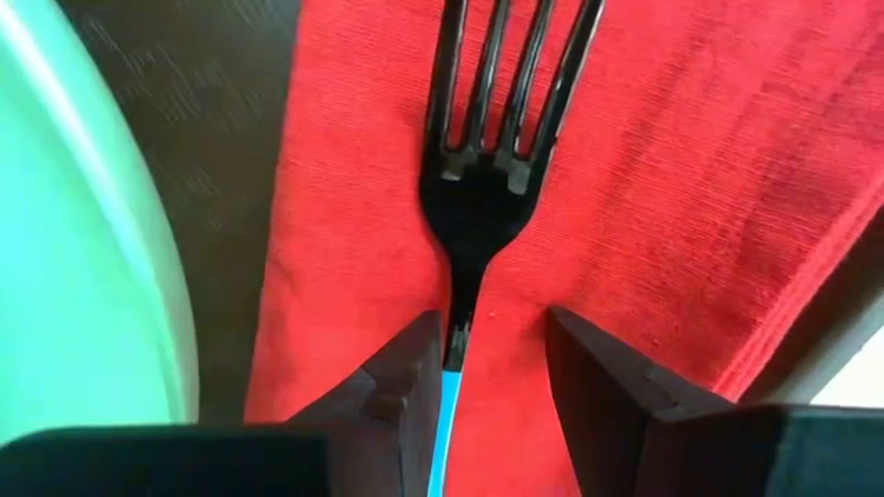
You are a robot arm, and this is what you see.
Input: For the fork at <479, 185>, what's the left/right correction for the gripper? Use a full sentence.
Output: Relative to the jaws, the side-to-side position of the fork at <479, 185> is 0.5 cm to the left.
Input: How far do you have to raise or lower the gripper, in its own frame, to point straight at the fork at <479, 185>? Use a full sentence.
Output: Measured in the wrist cam image, the fork at <479, 185>'s vertical distance from the end effector's aim line is 3.6 cm up.
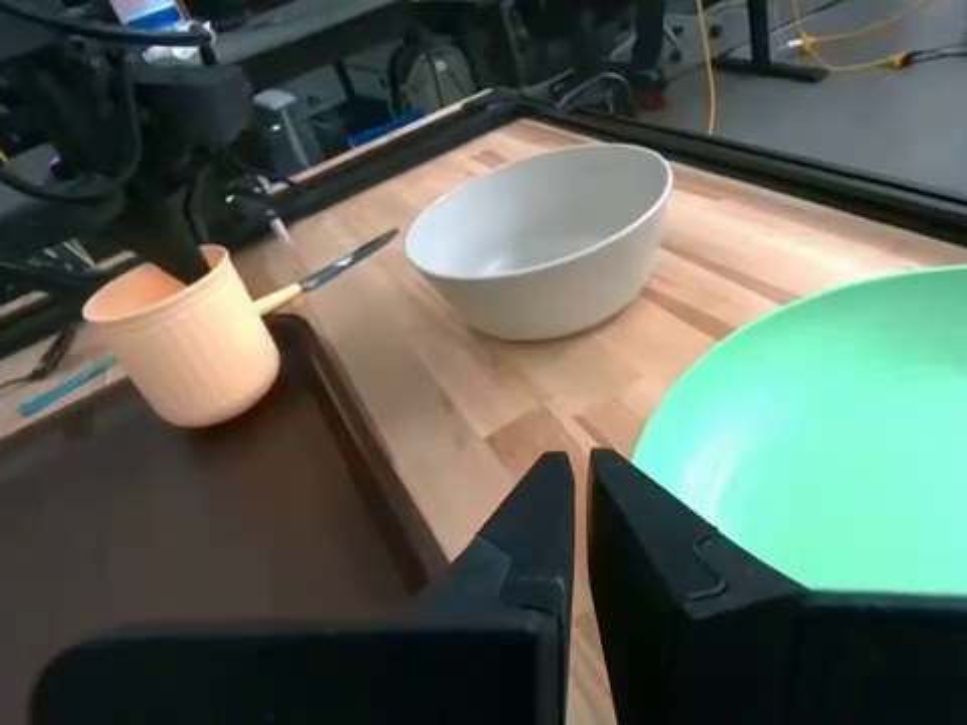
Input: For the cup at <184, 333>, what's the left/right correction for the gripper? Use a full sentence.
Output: Relative to the jaws, the side-to-side position of the cup at <184, 333> is 20.5 cm to the left.
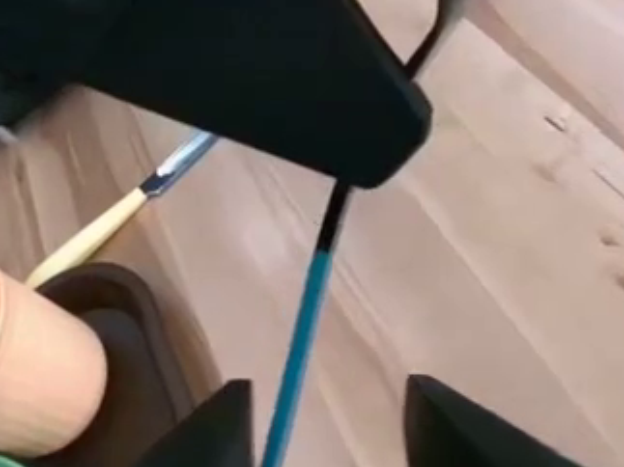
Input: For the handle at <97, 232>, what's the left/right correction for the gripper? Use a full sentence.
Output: Relative to the jaws, the side-to-side position of the handle at <97, 232> is 12.2 cm to the left.
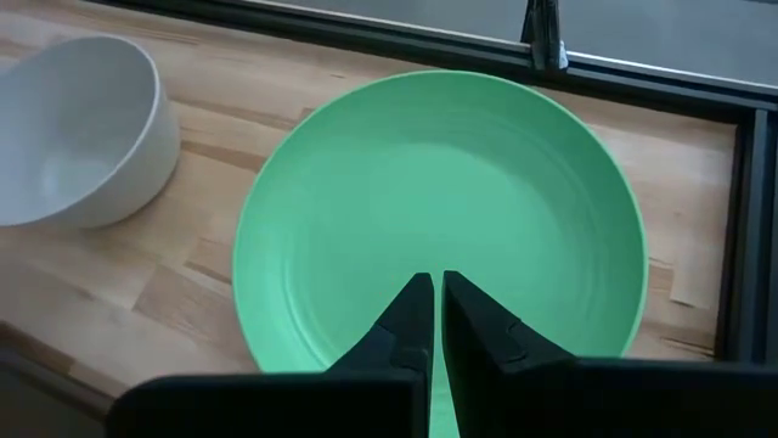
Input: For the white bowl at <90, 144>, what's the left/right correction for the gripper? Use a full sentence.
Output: Relative to the jaws, the side-to-side position of the white bowl at <90, 144> is 29.6 cm to the left.
